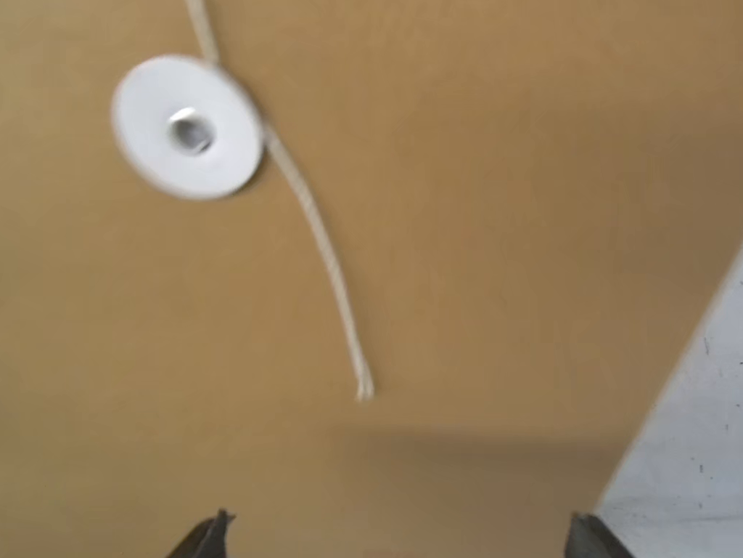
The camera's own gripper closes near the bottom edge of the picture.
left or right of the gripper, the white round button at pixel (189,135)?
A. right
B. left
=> B
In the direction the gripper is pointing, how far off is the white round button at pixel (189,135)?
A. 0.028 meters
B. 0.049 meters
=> A
